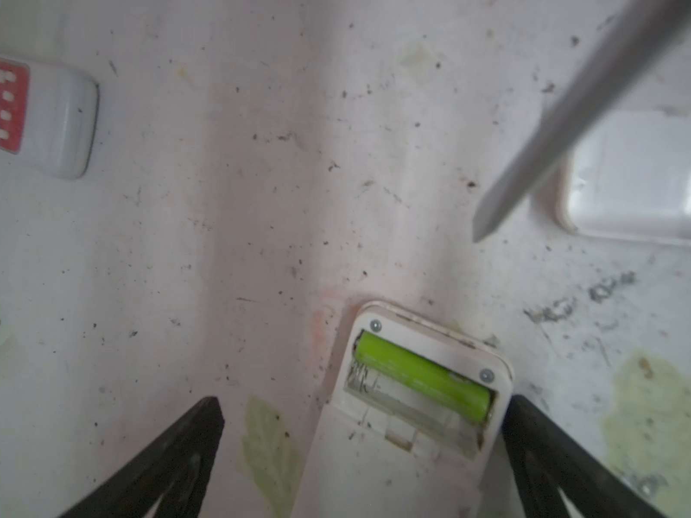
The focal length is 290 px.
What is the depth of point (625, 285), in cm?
8.7
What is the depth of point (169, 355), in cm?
14.5
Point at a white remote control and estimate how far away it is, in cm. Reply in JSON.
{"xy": [27, 101], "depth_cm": 15.4}
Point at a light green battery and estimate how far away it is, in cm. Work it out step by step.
Pixel: (384, 357)
Endpoints: (357, 343), (488, 409)
Size in pixels = sqrt((488 - 357)^2 + (409 - 343)^2) = 147 px
Physical size ≈ 4.5 cm
Depth = focal length * physical size / size in pixels = 290 * 4.5 / 147 = 8.9 cm
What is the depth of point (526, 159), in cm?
9.5
